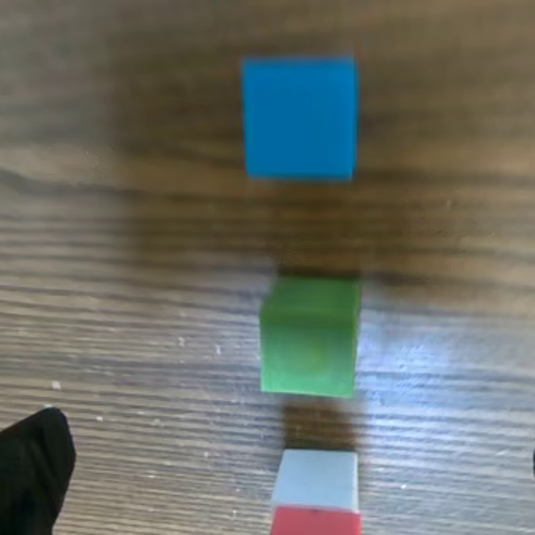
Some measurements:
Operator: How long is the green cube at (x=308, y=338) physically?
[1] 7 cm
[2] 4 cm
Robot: [2]
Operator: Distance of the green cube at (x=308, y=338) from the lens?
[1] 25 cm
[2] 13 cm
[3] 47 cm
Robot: [2]
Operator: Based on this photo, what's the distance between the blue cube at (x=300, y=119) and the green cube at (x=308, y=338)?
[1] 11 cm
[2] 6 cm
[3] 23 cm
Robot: [2]
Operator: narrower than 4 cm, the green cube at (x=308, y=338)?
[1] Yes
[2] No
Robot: [1]
